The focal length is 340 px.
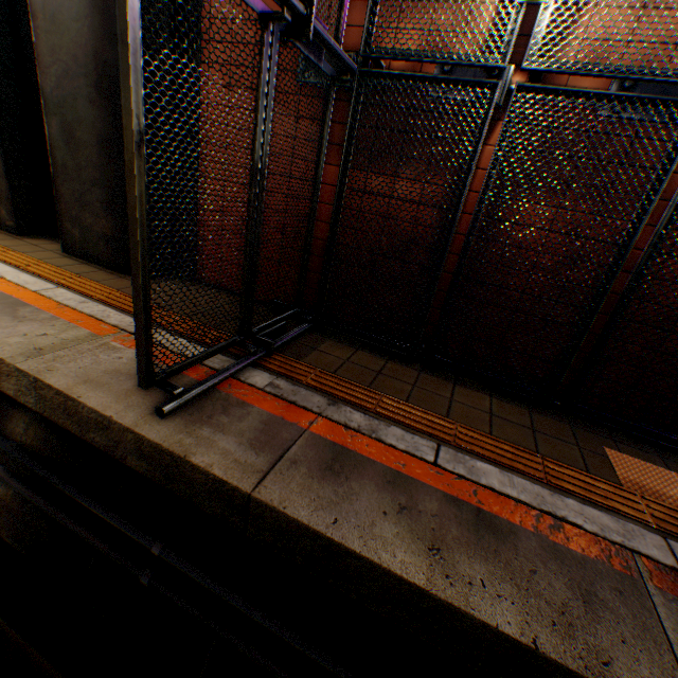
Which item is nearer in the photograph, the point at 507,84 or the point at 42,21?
the point at 507,84

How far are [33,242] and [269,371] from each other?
460cm

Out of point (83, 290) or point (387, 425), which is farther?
point (83, 290)

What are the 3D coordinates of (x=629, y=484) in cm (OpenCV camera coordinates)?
(209, 105, 244)

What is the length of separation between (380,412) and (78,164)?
15.1 feet

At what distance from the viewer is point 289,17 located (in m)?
2.07

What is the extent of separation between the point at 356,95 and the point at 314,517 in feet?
10.8

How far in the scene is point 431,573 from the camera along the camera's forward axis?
1591 mm

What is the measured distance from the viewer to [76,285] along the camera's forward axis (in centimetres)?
376

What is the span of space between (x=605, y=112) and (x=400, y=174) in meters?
1.50

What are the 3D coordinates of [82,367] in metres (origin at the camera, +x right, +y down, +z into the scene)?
(-1.89, 0.21, 2.50)

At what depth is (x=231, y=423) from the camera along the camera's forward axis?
226cm

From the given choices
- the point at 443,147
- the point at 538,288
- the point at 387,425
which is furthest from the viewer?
the point at 443,147

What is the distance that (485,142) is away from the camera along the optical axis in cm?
293

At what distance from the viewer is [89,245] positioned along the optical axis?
4.45 metres

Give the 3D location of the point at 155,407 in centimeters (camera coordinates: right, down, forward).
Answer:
(-123, 46, 226)

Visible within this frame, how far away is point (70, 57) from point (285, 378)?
4.22 m

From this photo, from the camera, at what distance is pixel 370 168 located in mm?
3357

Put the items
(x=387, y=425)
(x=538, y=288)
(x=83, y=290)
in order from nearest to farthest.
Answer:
1. (x=387, y=425)
2. (x=538, y=288)
3. (x=83, y=290)

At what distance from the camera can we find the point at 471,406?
3.03m

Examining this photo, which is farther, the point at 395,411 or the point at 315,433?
the point at 395,411

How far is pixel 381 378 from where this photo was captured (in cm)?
317

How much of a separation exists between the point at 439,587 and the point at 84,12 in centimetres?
566
